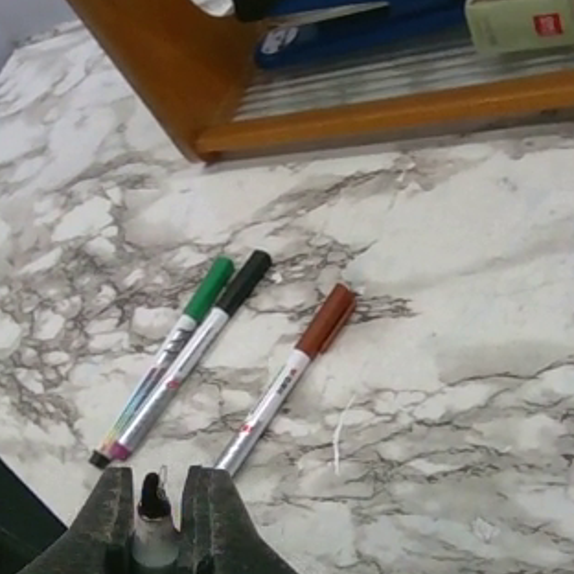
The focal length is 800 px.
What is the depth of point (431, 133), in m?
0.44
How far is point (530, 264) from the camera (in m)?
0.36
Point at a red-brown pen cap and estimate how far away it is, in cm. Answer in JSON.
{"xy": [339, 306], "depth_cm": 39.9}
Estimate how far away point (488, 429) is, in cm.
33.2
